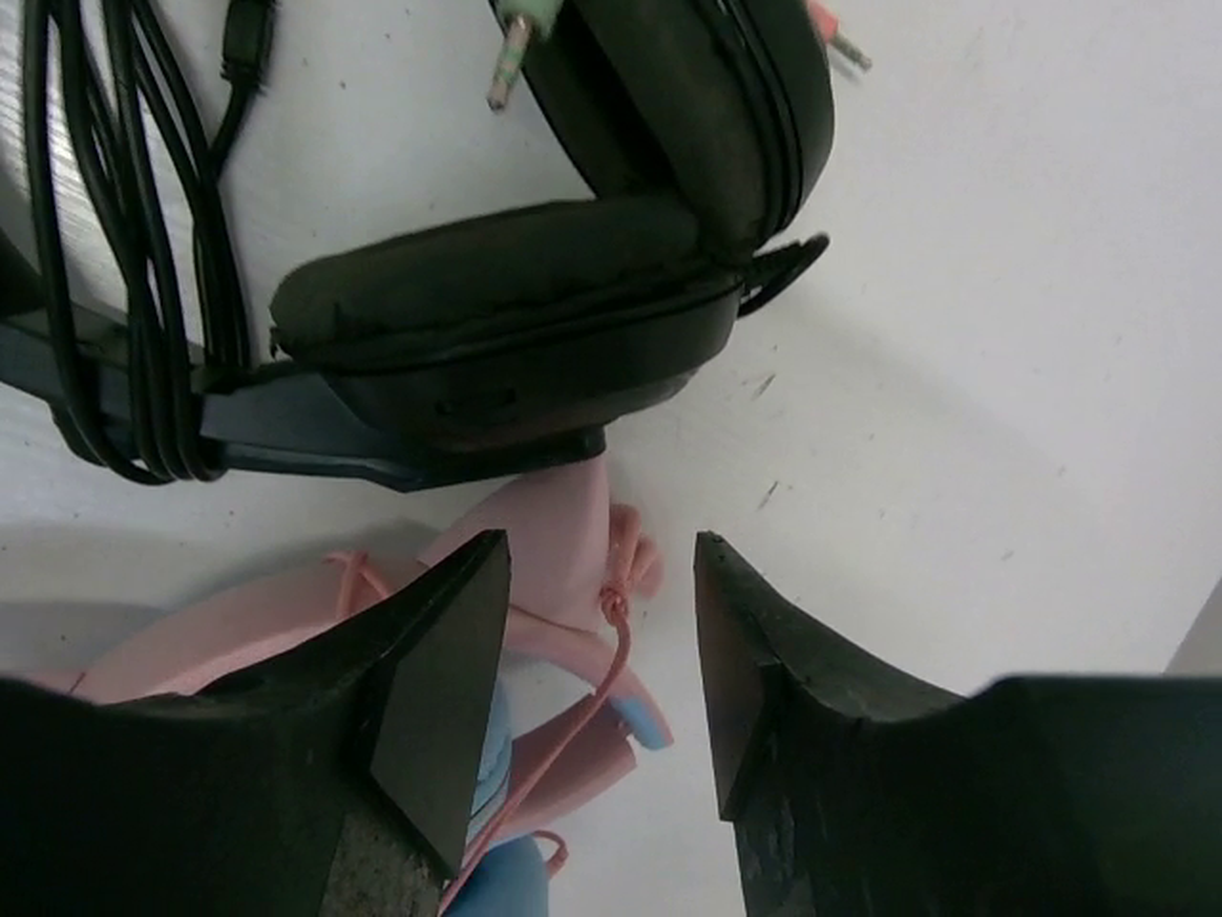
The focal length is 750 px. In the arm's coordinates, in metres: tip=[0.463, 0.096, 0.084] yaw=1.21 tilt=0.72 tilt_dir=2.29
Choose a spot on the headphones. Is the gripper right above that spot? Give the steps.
Headphones: at (472, 348)
Where the gripper would land: (560, 510)
Gap right in the picture ≈ -0.023 m
Gap up in the picture ≈ 0.042 m
Picture right, in the arm's axes = (cos(yaw), sin(yaw)) = (cos(1.21), sin(1.21)) = (0.353, 0.936)
Picture up, in the arm's axes = (-sin(yaw), cos(yaw)) = (-0.936, 0.353)
Move = gap right × picture right + gap up × picture up = -0.023 × (0.353, 0.936) + 0.042 × (-0.936, 0.353) = (-0.047, -0.007) m
Target = tip + move = (0.463, 0.096) + (-0.047, -0.007) = (0.416, 0.089) m
Distance to move = √((-0.047)² + (-0.007)²) = 0.048 m
Lined up (within 0.02 m)? 0.048 ≥ 0.02, so no
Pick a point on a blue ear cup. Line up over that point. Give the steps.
Blue ear cup: at (506, 887)
Where the gripper would land: (560, 510)
Gap right in the picture ≈ -0.018 m
Gap up in the picture ≈ -0.092 m
Picture right, in the arm's axes = (cos(yaw), sin(yaw)) = (cos(1.21), sin(1.21)) = (0.353, 0.936)
Picture up, in the arm's axes = (-sin(yaw), cos(yaw)) = (-0.936, 0.353)
Move = gap right × picture right + gap up × picture up = -0.018 × (0.353, 0.936) + (-0.092) × (-0.936, 0.353) = (0.080, -0.049) m
Target = tip + move = (0.463, 0.096) + (0.080, -0.049) = (0.543, 0.047) m
Distance to move = √(0.080² + (-0.049)²) = 0.094 m
Lined up already (within 0.02 m)? 0.094 ≥ 0.02, so no
